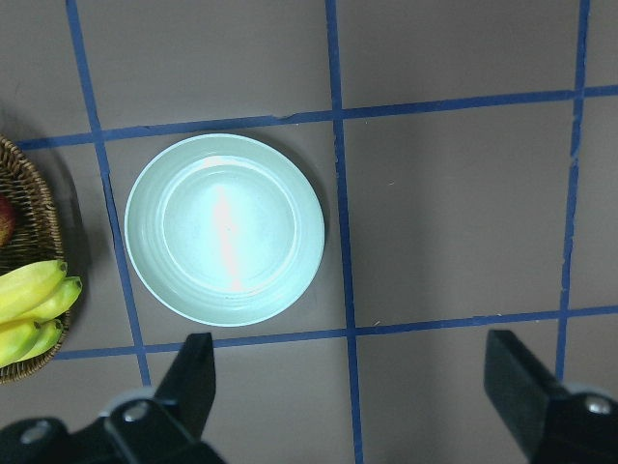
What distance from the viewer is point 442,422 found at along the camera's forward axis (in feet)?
1.778

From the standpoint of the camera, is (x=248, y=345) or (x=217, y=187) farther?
(x=248, y=345)

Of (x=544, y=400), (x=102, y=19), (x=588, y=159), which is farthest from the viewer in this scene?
(x=588, y=159)

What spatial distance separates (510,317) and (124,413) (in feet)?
1.600

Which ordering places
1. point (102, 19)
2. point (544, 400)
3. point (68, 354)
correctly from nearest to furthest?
point (544, 400) < point (102, 19) < point (68, 354)

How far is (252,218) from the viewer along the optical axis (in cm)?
46.4

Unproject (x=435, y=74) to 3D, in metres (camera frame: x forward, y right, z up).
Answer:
(0.437, 0.115, 0.151)

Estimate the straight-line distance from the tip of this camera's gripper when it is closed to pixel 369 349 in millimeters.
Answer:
370

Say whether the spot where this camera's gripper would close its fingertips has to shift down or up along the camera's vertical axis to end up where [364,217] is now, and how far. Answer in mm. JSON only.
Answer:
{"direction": "up", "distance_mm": 52}

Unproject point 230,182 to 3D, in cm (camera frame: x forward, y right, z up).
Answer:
(45.3, -8.7, 4.9)

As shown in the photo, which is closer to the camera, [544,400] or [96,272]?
[544,400]

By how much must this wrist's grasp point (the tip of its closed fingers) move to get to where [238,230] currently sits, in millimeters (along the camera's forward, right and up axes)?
(307, -93, 39)

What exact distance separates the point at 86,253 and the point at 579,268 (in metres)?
0.531

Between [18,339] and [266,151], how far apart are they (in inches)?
11.13

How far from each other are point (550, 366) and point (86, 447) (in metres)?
0.548

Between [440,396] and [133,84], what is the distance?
0.476 meters

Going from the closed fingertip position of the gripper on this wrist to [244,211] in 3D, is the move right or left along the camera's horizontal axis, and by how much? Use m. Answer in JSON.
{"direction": "left", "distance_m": 0.085}

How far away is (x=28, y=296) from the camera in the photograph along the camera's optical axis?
0.388 meters

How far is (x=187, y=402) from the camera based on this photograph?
11.6cm

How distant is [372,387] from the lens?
0.526 m

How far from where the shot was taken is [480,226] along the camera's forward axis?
477 mm

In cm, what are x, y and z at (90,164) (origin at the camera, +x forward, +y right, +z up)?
(45.3, -22.7, 6.6)

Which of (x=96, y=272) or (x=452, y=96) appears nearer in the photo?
(x=452, y=96)

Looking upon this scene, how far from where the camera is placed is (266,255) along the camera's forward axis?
474 mm

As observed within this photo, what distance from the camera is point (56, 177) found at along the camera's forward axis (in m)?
0.455

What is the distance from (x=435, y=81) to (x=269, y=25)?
166 millimetres

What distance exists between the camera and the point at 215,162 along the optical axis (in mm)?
445
